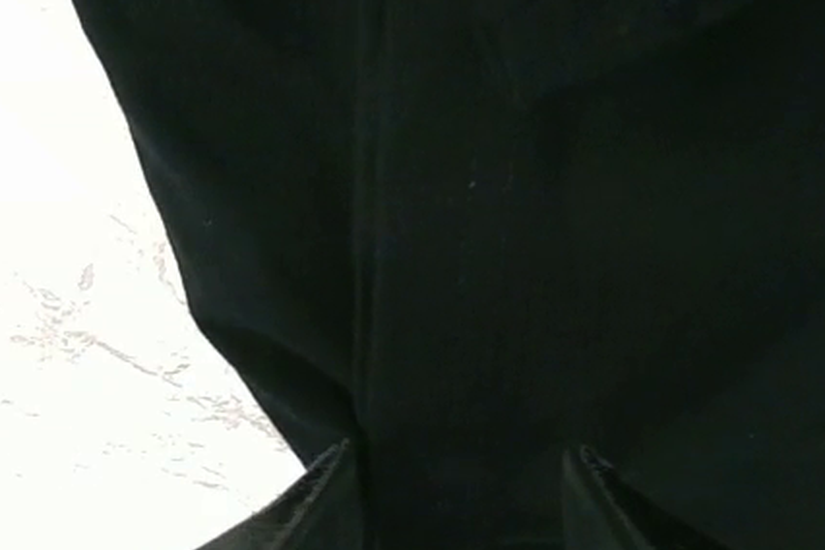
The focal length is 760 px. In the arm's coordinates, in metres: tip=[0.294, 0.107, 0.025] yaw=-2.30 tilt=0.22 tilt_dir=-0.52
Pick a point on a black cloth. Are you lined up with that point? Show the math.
Black cloth: at (713, 200)
Going straight down, the gripper lands at: (462, 456)
Offset right in the picture: about 0.040 m
Offset up in the picture: about 0.054 m
Picture right, in the arm's axes = (cos(yaw), sin(yaw)) = (cos(-2.30), sin(-2.30)) = (-0.666, -0.746)
Picture up, in the arm's axes = (-sin(yaw), cos(yaw)) = (0.746, -0.666)
Move = offset right * picture right + offset up * picture up = 0.040 * (-0.666, -0.746) + 0.054 * (0.746, -0.666) = (0.014, -0.066) m
New position = tip + move = (0.294, 0.107) + (0.014, -0.066) = (0.308, 0.041) m
Length of the move = sqrt(0.014^2 + (-0.066)^2) = 0.067 m
Lined up (within 0.02 m)? 0.067 >= 0.02, so no
